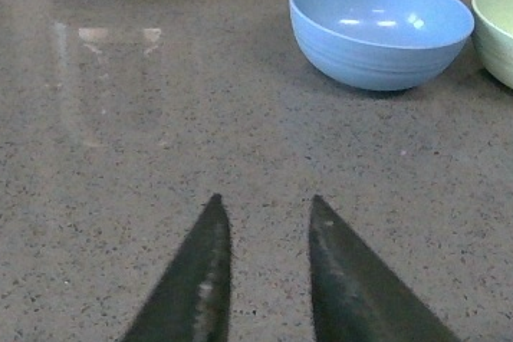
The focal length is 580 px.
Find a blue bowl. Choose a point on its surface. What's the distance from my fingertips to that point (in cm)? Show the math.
Where the fingertips would meet: pixel (256, 215), depth ≈ 10.2 cm
Blue bowl: pixel (377, 29), depth ≈ 48.8 cm
Forward = object depth - fingertip depth = 48.8 - 10.2 = 38.6 cm
Right of the fingertips ≈ 13.6 cm
Down from the fingertips ≈ -7.7 cm
Straight-line distance = sqrt(forward^2 + right^2 + down^2) = sqrt(38.6^2 + 13.6^2 + (-7.7)^2) = 41.6 cm
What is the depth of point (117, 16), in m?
0.523
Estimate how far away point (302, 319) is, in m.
0.265
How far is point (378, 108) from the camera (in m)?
0.414
